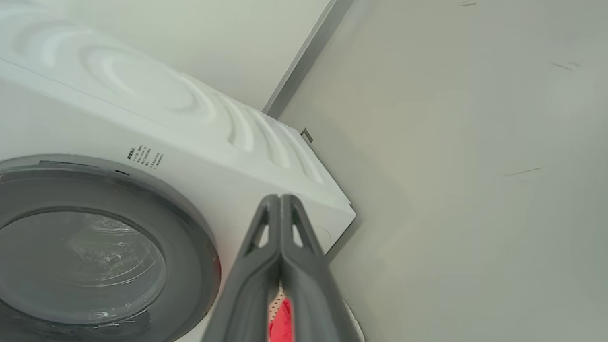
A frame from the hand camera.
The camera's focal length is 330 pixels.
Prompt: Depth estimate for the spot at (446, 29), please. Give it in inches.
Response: About 28.2 in from the camera.

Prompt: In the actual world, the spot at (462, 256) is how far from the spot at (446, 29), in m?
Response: ~0.468 m

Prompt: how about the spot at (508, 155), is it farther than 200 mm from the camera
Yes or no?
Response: yes

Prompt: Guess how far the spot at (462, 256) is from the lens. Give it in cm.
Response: I'd estimate 48.4 cm.

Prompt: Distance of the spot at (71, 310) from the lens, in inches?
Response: Around 20.8 in.

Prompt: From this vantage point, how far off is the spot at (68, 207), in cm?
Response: I'd say 43.2 cm.

